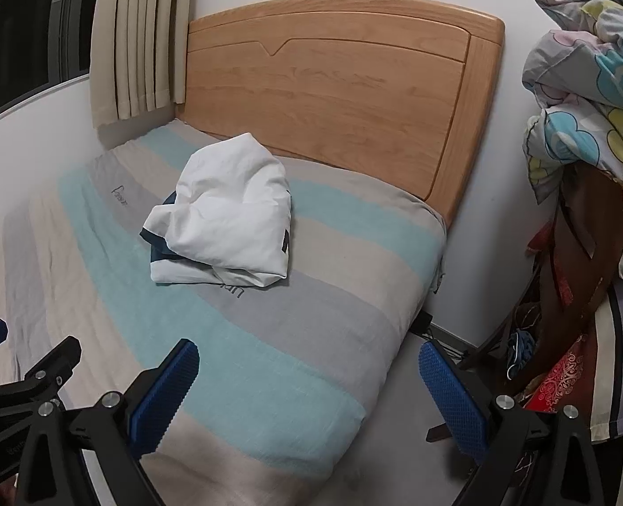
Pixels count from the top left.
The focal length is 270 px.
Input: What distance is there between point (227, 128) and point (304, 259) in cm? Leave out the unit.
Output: 65.9
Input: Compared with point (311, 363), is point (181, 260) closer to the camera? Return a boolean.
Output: false
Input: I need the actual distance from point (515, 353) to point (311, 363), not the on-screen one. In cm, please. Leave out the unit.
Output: 43.5
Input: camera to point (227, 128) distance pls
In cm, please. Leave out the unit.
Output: 86.4
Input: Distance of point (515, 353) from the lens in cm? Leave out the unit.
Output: 42.5
